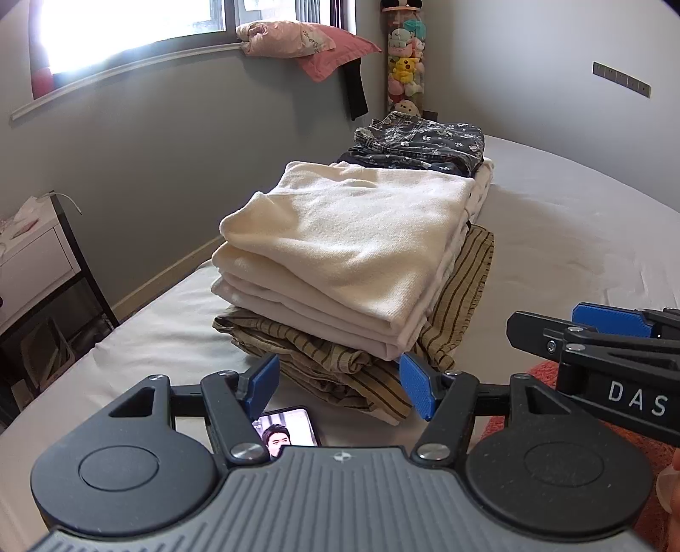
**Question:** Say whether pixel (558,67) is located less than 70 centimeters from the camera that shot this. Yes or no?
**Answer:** No.

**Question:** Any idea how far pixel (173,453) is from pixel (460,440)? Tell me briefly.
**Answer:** That's roughly 6.4 centimeters.

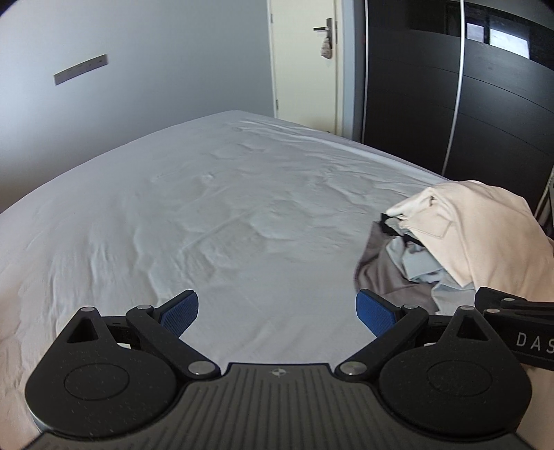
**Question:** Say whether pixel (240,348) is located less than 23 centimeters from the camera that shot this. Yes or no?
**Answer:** No.

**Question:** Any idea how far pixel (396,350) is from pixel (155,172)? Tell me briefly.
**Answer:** That's roughly 82.4 centimeters.

